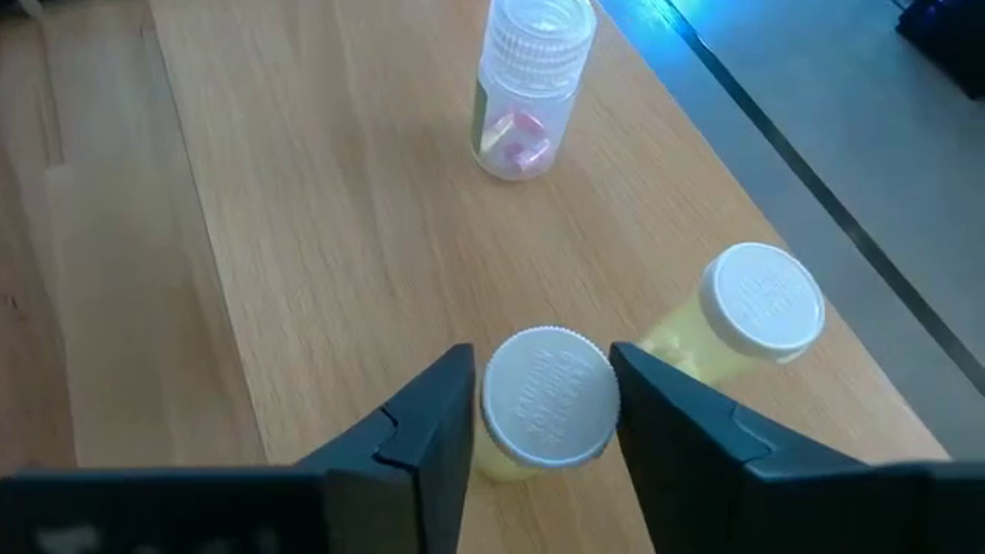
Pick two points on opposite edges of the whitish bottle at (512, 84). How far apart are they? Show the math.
Physical size ≈ 3.2 cm
Endpoints: (478, 79), (576, 95)
Apparent size = √((576 − 478)² + (95 − 79)²) = 99 px
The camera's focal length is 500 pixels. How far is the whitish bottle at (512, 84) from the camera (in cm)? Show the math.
Distance from the camera = focal length × physical size ÷ apparent size = 500 × 3.2 ÷ 99 = 16.2 cm
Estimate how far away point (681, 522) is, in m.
0.074
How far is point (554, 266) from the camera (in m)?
0.174
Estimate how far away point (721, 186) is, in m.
0.200
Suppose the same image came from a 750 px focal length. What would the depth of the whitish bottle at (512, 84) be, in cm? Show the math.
Distance from the camera = focal length × physical size ÷ apparent size = 750 × 3.2 ÷ 99 = 24.2 cm
